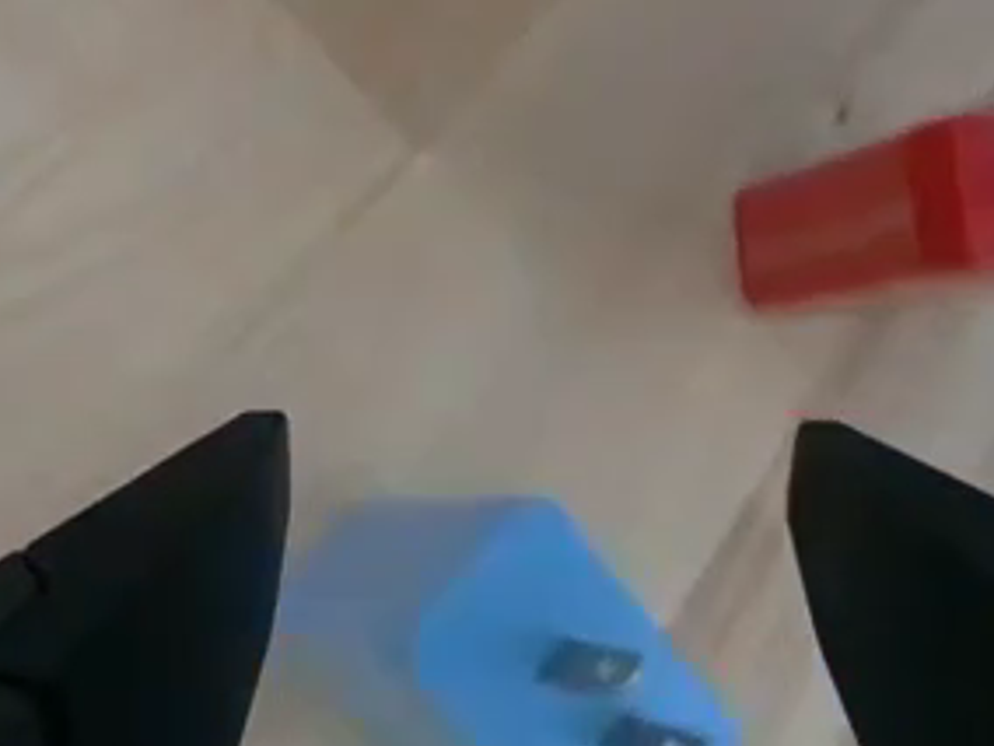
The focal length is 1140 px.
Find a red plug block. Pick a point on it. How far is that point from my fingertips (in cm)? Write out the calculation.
Where the fingertips would meet: pixel (535, 466), depth: about 11.0 cm
Red plug block: pixel (992, 197), depth: about 18.8 cm
Forward = object depth - fingertip depth = 18.8 - 11.0 = 7.8 cm
Right of the fingertips: about 8.4 cm
Down from the fingertips: about -3.1 cm
Distance = sqrt(forward^2 + right^2 + down^2) = sqrt(7.8^2 + 8.4^2 + (-3.1)^2) = 11.9 cm
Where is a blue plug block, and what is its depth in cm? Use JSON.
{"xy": [446, 590], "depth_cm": 13.3}
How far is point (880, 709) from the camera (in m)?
0.09
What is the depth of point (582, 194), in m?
0.22
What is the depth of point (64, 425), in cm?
16.9
